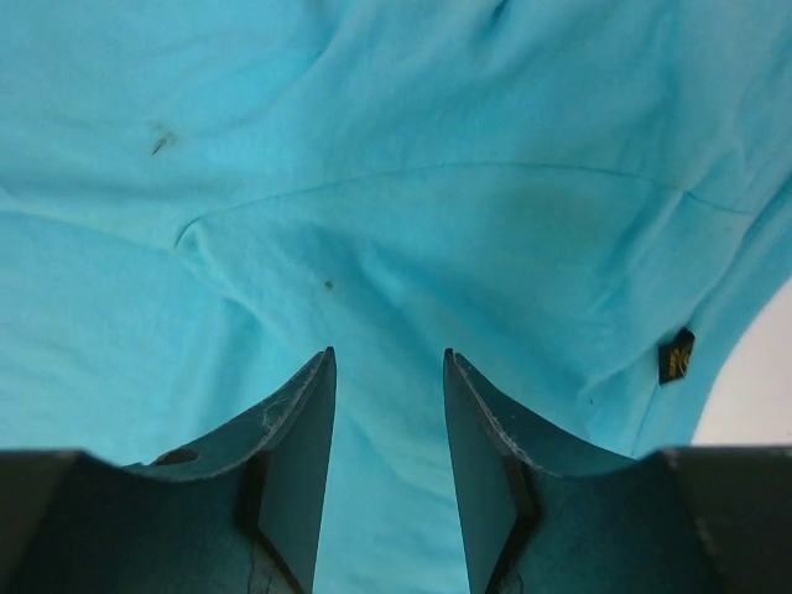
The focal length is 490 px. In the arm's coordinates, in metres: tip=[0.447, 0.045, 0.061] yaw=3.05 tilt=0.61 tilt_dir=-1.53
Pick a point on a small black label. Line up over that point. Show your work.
Small black label: pixel (675, 353)
Where the gripper would land: (398, 321)
Error right in the image ≈ 0.102 m
Error up in the image ≈ -0.007 m
Image right, in the arm's axes = (cos(yaw), sin(yaw)) = (cos(3.05), sin(3.05)) = (-0.996, 0.091)
Image up, in the arm's axes = (-sin(yaw), cos(yaw)) = (-0.091, -0.996)
Move = error right × image right + error up × image up = 0.102 × (-0.996, 0.091) + (-0.007) × (-0.091, -0.996) = (-0.101, 0.016) m
Goal = tip + move = (0.447, 0.045) + (-0.101, 0.016) = (0.346, 0.061) m
Distance to move = √((-0.101)² + 0.016²) = 0.102 m
Already lined up (within 0.02 m)? 0.102 ≥ 0.02, so no
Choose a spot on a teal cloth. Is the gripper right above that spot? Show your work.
Teal cloth: pixel (535, 188)
Where the gripper would land: (398, 321)
Error right in the image ≈ 0.047 m
Error up in the image ≈ 0.052 m
Image right, in the arm's axes = (cos(yaw), sin(yaw)) = (cos(3.05), sin(3.05)) = (-0.996, 0.091)
Image up, in the arm's axes = (-sin(yaw), cos(yaw)) = (-0.091, -0.996)
Move = error right × image right + error up × image up = 0.047 × (-0.996, 0.091) + 0.052 × (-0.091, -0.996) = (-0.052, -0.048) m
Goal = tip + move = (0.447, 0.045) + (-0.052, -0.048) = (0.395, -0.003) m
Distance to move = √((-0.052)² + (-0.048)²) = 0.071 m
Lined up (within 0.02 m)? 0.071 ≥ 0.02, so no
